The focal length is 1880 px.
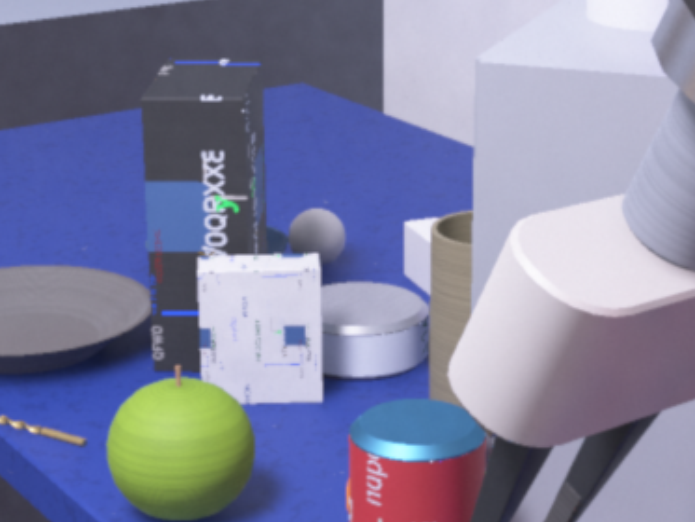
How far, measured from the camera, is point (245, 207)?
1095mm

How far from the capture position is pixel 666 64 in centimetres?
54.0

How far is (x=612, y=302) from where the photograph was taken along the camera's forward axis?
55.1 centimetres

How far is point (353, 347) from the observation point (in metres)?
1.10

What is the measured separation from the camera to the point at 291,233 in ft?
4.27

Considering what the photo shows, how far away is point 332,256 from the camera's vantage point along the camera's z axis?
130.2 centimetres

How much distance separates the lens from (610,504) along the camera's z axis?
733 millimetres
